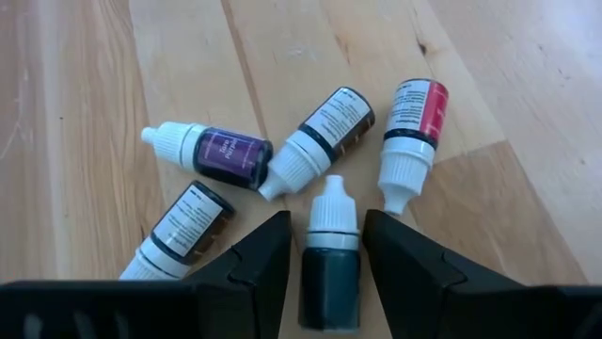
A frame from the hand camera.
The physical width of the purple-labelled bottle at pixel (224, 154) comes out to sixteen millimetres.
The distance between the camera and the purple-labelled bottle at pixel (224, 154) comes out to one hundred millimetres.
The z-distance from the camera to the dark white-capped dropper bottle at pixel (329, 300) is eighty-nine millimetres.
